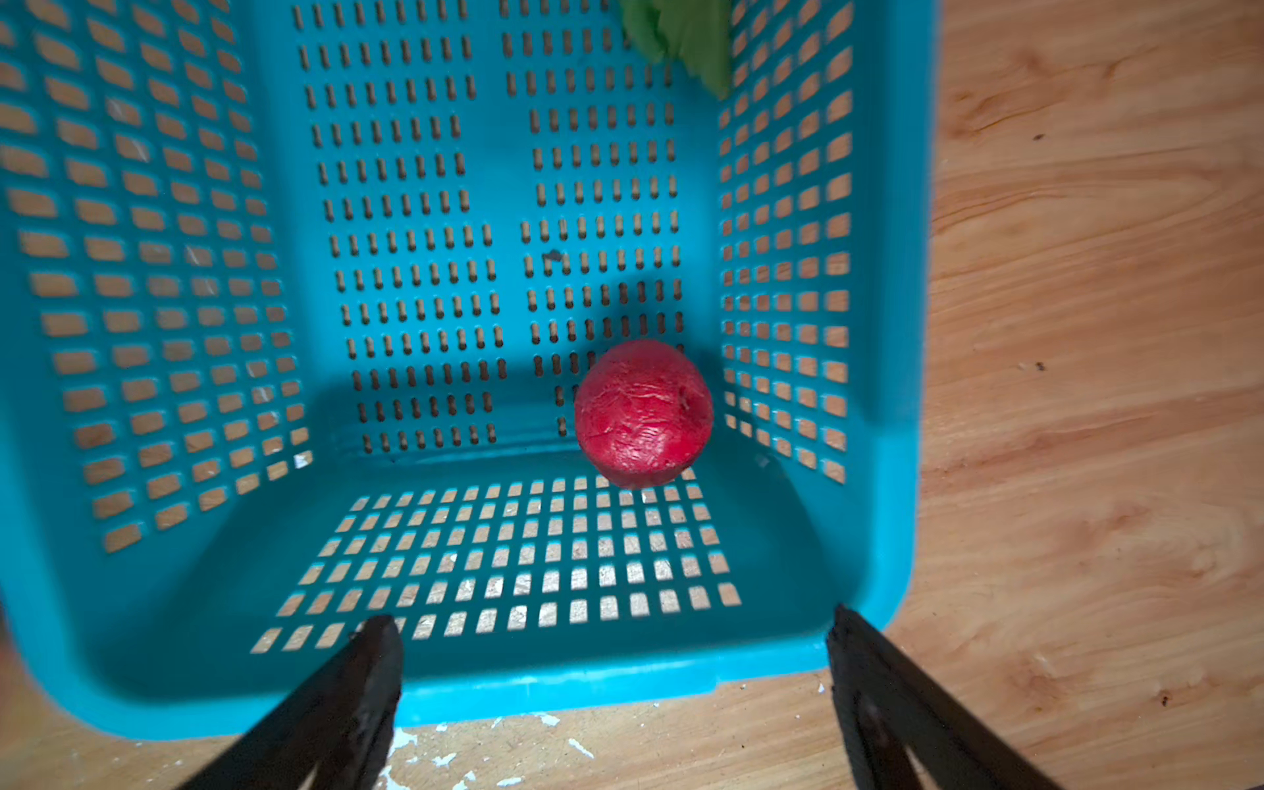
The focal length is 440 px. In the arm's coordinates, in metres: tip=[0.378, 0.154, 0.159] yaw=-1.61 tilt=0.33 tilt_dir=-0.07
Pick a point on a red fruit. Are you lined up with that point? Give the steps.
Red fruit: pixel (642, 401)
Where the gripper would land: (609, 478)
Offset right in the image ≈ 0.013 m
Offset up in the image ≈ 0.032 m
Image right, in the arm's axes = (cos(yaw), sin(yaw)) = (cos(-1.61), sin(-1.61)) = (-0.039, -0.999)
Image up, in the arm's axes = (-sin(yaw), cos(yaw)) = (0.999, -0.039)
Move = offset right × image right + offset up × image up = 0.013 × (-0.039, -0.999) + 0.032 × (0.999, -0.039) = (0.031, -0.014) m
New position = tip + move = (0.378, 0.154) + (0.031, -0.014) = (0.409, 0.140) m
Distance to move = √(0.031² + (-0.014)²) = 0.034 m
Lined up (within 0.02 m)? 0.034 ≥ 0.02, so no
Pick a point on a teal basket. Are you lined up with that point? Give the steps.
Teal basket: pixel (344, 218)
Where the gripper would land: (609, 478)
Offset right in the image ≈ -0.124 m
Offset up in the image ≈ 0.106 m
Image right, in the arm's axes = (cos(yaw), sin(yaw)) = (cos(-1.61), sin(-1.61)) = (-0.039, -0.999)
Image up, in the arm's axes = (-sin(yaw), cos(yaw)) = (0.999, -0.039)
Move = offset right × image right + offset up × image up = -0.124 × (-0.039, -0.999) + 0.106 × (0.999, -0.039) = (0.111, 0.120) m
New position = tip + move = (0.378, 0.154) + (0.111, 0.120) = (0.489, 0.274) m
Distance to move = √(0.111² + 0.120²) = 0.163 m
Lined up (within 0.02 m)? 0.163 ≥ 0.02, so no
